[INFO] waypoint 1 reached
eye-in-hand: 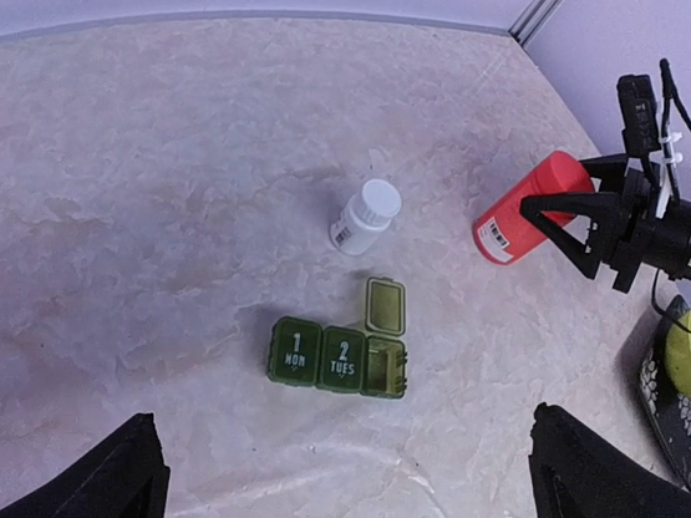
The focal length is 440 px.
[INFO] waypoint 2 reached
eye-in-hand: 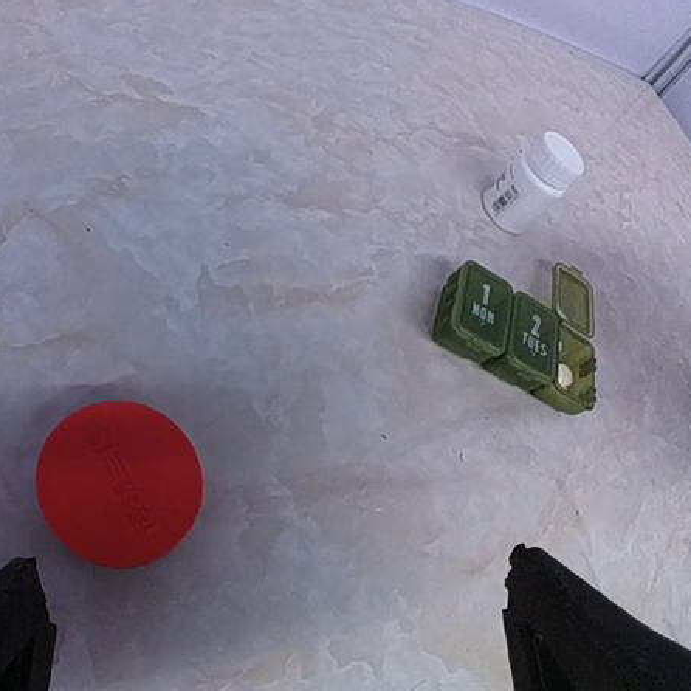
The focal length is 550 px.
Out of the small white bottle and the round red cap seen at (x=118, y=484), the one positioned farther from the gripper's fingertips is the small white bottle.
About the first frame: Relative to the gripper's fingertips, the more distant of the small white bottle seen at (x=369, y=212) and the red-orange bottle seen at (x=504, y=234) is the red-orange bottle.
